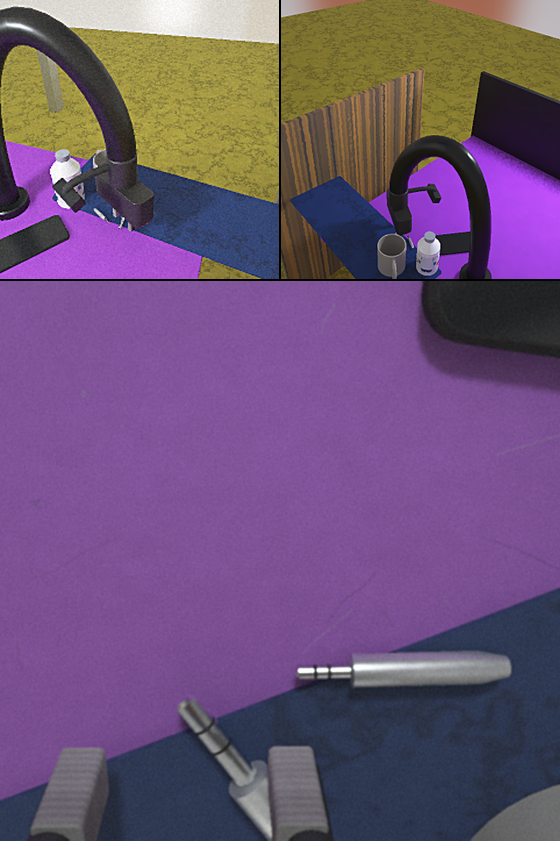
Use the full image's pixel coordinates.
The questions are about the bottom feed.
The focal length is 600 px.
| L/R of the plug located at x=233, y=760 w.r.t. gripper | Right |
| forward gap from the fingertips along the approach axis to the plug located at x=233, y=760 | 6 millimeters |
